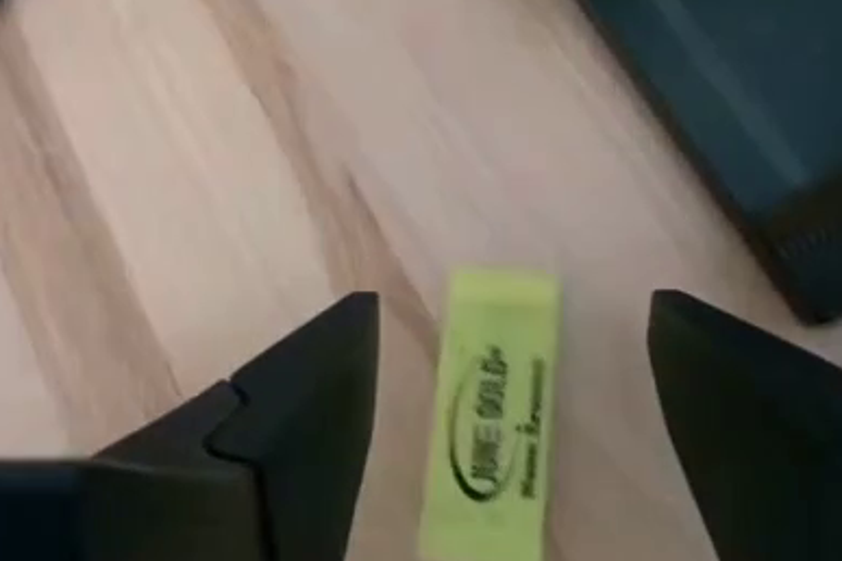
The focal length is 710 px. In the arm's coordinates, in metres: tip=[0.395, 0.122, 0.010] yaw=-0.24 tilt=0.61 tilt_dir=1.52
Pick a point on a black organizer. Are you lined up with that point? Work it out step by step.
Black organizer: pixel (834, 44)
Where the gripper would land if lowered vertically: (517, 325)
Error right in the picture ≈ 0.060 m
Error up in the picture ≈ 0.052 m
Picture right, in the arm's axes = (cos(yaw), sin(yaw)) = (cos(-0.24), sin(-0.24)) = (0.971, -0.238)
Picture up, in the arm's axes = (-sin(yaw), cos(yaw)) = (0.238, 0.971)
Move = error right × picture right + error up × picture up = 0.060 × (0.971, -0.238) + 0.052 × (0.238, 0.971) = (0.071, 0.036) m
Target = tip + move = (0.395, 0.122) + (0.071, 0.036) = (0.466, 0.158) m
Distance to move = √(0.071² + 0.036²) = 0.080 m
Lined up (within 0.02 m)? 0.080 ≥ 0.02, so no
